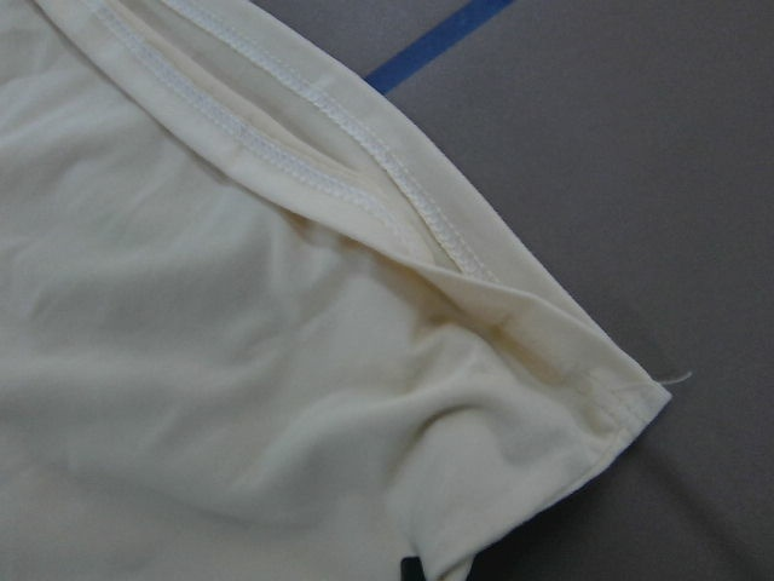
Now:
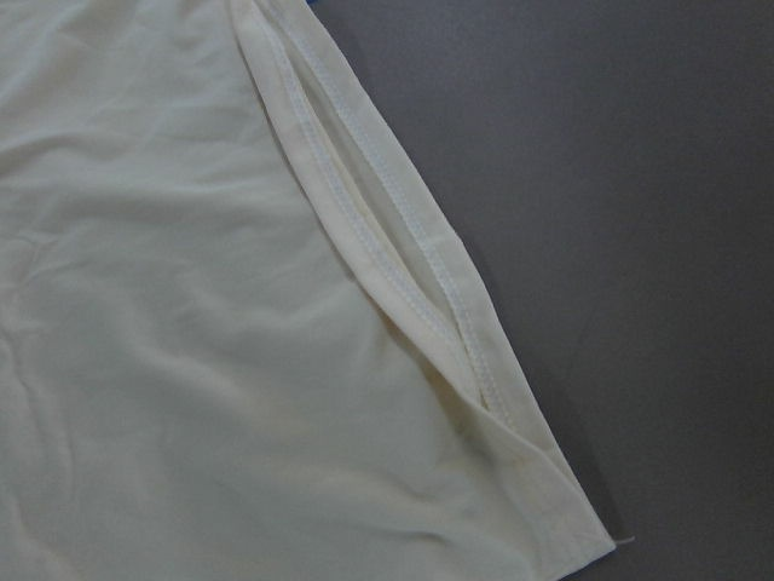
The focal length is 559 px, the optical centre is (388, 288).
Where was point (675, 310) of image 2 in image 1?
out of view
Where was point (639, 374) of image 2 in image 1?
out of view
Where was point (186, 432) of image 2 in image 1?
out of view
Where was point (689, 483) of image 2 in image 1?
out of view
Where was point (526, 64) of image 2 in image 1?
out of view
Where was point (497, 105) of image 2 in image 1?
out of view
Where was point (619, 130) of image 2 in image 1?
out of view
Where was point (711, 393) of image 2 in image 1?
out of view
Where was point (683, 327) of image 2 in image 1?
out of view
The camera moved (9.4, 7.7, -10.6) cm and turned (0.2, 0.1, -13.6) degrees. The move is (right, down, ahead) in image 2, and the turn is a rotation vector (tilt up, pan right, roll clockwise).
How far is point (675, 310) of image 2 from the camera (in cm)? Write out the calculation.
In image 1: out of view, so can't triangulate
Depth ≈ 25.7 cm
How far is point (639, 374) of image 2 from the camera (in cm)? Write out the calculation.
In image 1: out of view, so can't triangulate
Depth ≈ 25.3 cm
